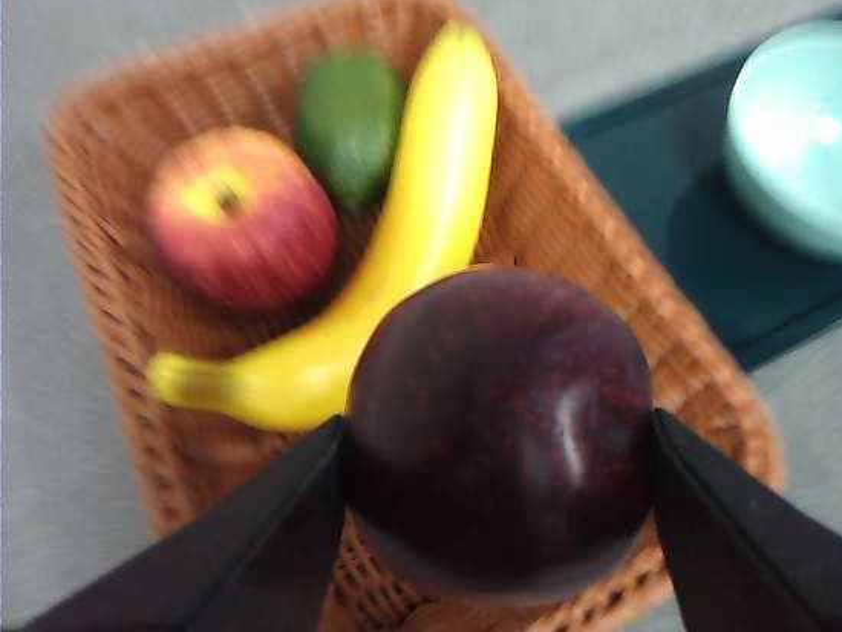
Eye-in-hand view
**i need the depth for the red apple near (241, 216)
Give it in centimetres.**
Roughly 26.1 centimetres.

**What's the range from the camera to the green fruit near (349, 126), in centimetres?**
Roughly 30.1 centimetres.

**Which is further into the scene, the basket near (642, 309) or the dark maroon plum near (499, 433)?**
The basket.

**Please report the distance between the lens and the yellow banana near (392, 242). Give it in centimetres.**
Roughly 28.3 centimetres.

